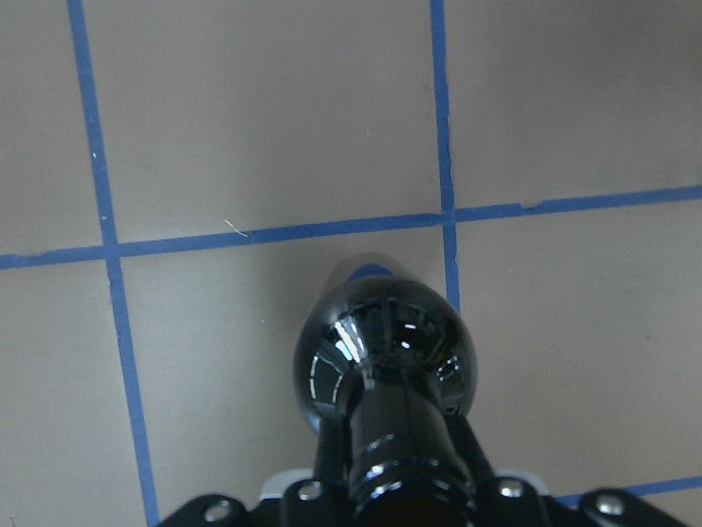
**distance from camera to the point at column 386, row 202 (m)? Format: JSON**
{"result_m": 0.367}

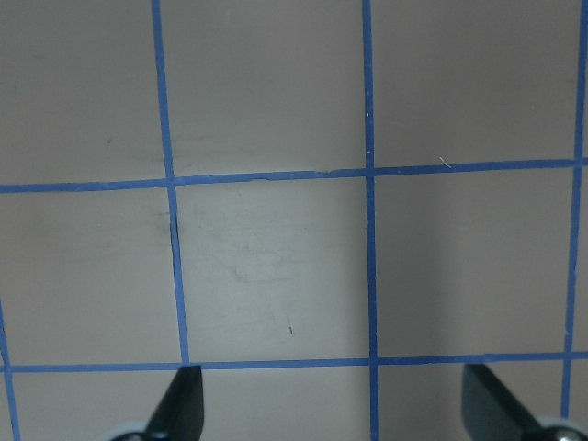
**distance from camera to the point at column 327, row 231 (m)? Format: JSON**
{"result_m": 0.518}

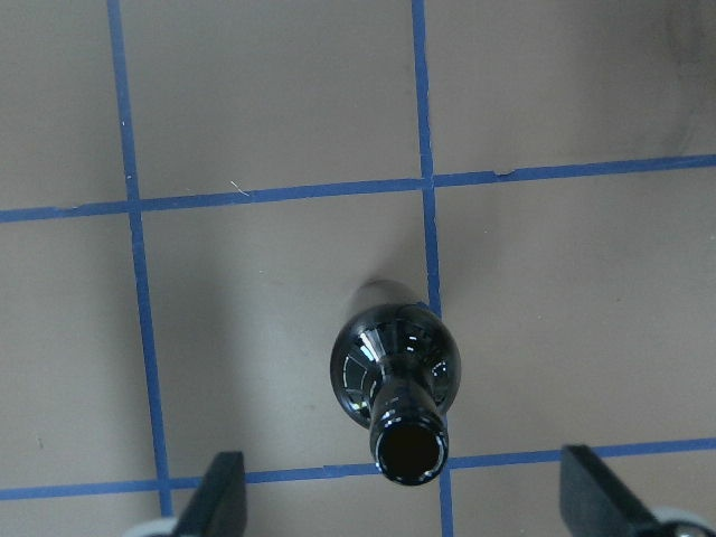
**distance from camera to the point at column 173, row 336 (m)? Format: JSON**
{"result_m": 0.433}

